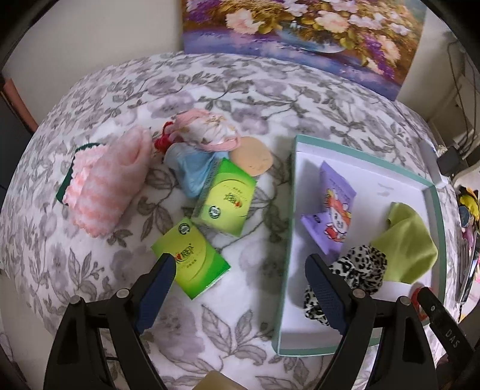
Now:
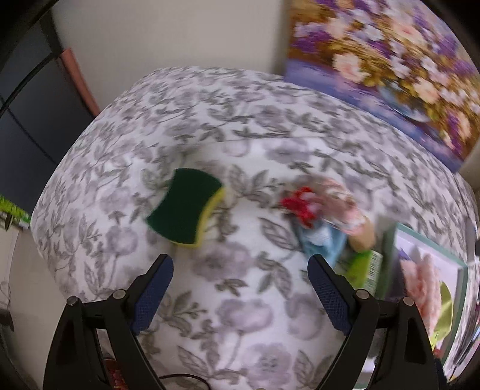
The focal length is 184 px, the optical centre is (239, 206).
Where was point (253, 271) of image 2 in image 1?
[136, 219]
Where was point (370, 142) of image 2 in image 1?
[268, 78]
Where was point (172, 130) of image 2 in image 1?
[84, 122]
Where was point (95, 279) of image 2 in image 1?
[36, 268]
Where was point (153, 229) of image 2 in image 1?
[60, 201]
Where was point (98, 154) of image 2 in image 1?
[34, 164]
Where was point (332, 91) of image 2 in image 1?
[230, 49]
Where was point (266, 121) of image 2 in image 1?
[158, 89]
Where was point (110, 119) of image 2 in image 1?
[42, 132]
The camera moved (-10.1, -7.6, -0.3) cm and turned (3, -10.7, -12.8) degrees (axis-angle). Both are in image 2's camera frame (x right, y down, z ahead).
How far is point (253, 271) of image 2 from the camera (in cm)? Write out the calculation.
Match in image 1: (136, 219)
Lens distortion: too large to triangulate
Estimated depth ≈ 21.0 cm
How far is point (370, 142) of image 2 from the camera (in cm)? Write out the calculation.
Match in image 1: (268, 78)
Lens distortion: too large to triangulate
Estimated depth ≈ 28.5 cm
